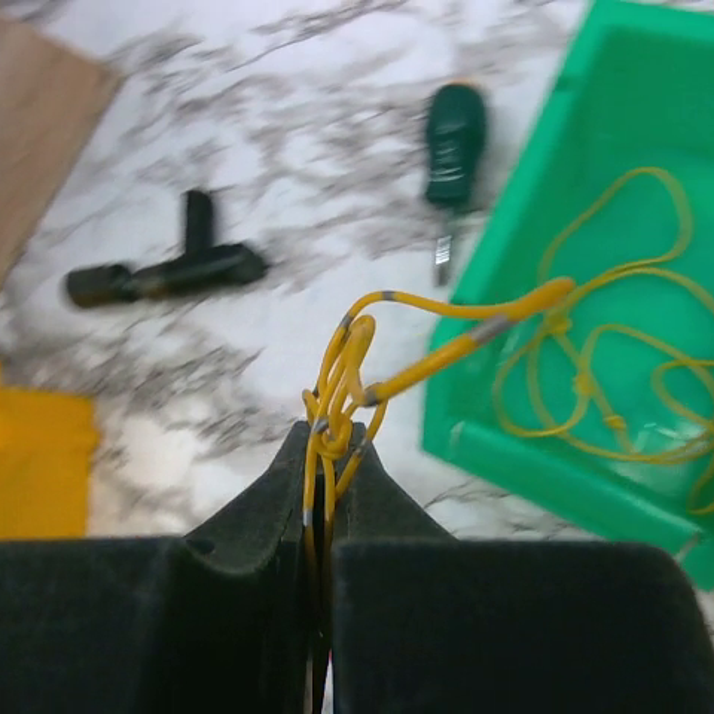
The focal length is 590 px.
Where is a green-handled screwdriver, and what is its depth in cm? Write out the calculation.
Pixel: (457, 125)
Endpoints: (443, 285), (460, 82)
Apparent span = √((460 − 443)² + (285 − 82)²) = 204 px
Actual span ≈ 9.7 cm
Depth = focal length × actual span ÷ apparent span = 590 × 9.7 ÷ 204 = 28.1 cm
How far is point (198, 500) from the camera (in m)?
0.323
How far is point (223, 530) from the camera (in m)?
0.080
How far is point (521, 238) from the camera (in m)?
0.218
